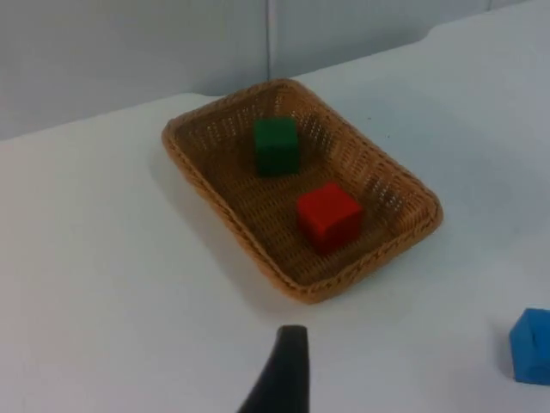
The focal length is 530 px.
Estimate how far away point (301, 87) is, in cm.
65.8
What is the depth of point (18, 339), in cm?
51.1
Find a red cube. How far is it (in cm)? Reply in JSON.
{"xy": [328, 216], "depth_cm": 52.8}
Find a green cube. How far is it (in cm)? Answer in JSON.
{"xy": [277, 144], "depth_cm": 59.5}
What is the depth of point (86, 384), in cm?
48.2
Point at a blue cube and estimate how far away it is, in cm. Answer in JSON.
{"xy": [532, 345], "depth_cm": 45.7}
